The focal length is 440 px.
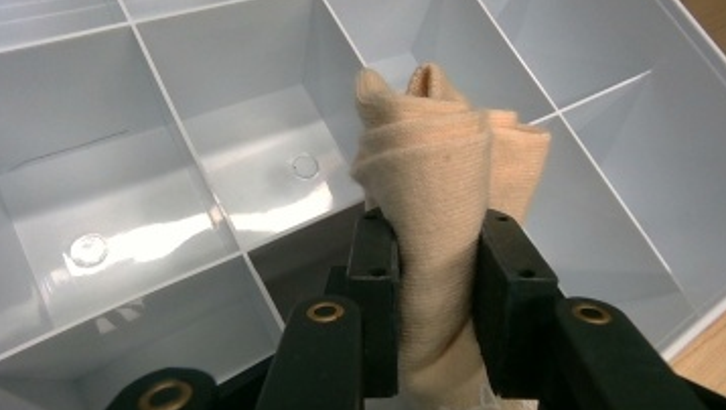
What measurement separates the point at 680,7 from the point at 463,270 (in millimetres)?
157

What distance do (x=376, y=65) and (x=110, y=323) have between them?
0.531ft

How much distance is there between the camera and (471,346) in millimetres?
92

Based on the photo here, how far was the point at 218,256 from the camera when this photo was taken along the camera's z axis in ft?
0.554

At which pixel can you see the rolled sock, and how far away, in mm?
(445, 210), 85 mm

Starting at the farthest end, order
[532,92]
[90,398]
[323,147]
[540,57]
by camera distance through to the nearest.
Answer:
[540,57] > [323,147] > [532,92] > [90,398]

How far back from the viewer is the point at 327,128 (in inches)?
7.88

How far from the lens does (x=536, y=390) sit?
75 millimetres

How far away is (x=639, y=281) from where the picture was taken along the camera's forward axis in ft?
0.509

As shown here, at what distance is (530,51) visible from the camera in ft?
0.760

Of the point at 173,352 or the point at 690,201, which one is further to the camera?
the point at 690,201

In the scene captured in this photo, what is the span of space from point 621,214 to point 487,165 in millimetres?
93

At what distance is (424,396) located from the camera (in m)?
0.091

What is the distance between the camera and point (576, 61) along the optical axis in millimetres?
211

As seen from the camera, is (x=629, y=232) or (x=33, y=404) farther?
(x=629, y=232)

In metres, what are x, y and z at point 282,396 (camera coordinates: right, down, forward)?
(-0.010, 0.023, 0.053)

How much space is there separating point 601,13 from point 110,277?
227mm

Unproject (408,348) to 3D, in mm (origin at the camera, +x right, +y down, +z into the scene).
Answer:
(10, 30, 91)
